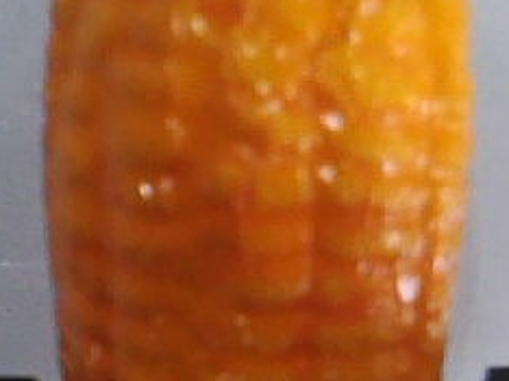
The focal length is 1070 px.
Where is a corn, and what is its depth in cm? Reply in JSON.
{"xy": [262, 88], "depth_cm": 9.4}
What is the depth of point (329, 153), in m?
0.095
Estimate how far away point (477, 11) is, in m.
0.140
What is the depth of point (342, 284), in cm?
9.8
